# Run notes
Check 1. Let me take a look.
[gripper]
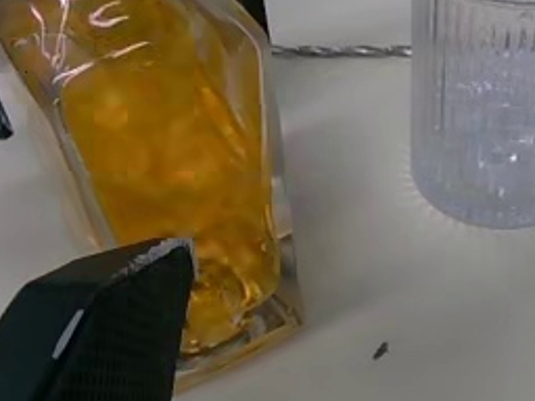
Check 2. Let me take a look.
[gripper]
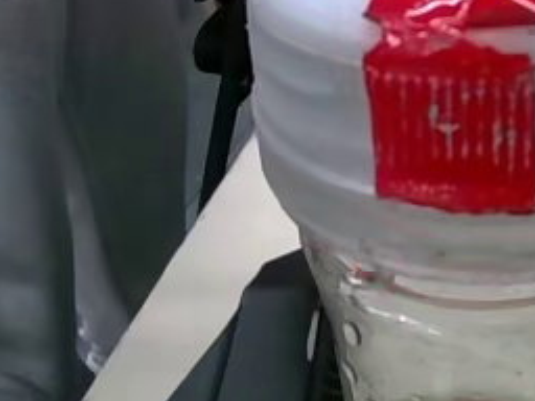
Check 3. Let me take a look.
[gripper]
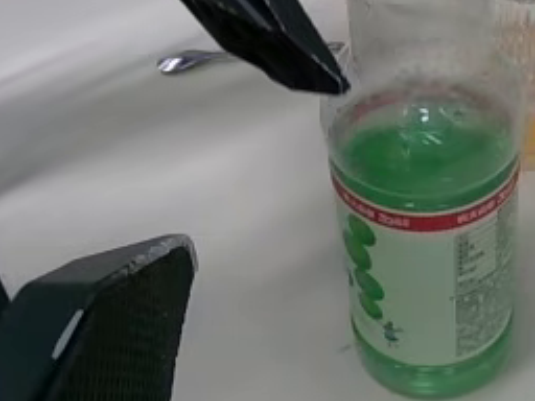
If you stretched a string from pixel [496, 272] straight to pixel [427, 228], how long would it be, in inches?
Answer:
It's about 1.5 inches.
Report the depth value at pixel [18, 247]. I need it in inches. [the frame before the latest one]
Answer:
Pixel [18, 247] sits about 30.9 inches away.
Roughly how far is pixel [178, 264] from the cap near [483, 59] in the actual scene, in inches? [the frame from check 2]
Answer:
Straight line: 11.2 inches.
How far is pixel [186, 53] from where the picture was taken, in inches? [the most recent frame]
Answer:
About 18.5 inches.
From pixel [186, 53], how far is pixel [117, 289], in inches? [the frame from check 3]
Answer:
~15.7 inches
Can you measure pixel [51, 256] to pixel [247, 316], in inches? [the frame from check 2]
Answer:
30.7 inches or so.
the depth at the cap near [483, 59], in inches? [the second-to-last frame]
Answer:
Roughly 2.1 inches from the viewpoint.
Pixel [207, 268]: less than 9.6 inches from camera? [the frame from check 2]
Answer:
no
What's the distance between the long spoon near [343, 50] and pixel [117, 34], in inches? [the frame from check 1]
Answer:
They're about 7.3 inches apart.
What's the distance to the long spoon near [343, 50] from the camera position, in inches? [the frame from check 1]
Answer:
Somewhere near 14.6 inches.
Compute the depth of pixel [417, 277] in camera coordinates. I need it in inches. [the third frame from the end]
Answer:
Around 11.0 inches.
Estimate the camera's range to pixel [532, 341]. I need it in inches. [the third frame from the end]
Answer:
Looks like 10.0 inches.
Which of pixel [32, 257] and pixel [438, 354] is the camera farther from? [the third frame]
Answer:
Pixel [32, 257] is the more distant one.
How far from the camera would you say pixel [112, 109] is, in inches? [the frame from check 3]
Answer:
Around 17.6 inches.
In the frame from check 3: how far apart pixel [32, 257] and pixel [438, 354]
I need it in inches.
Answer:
approx 7.5 inches
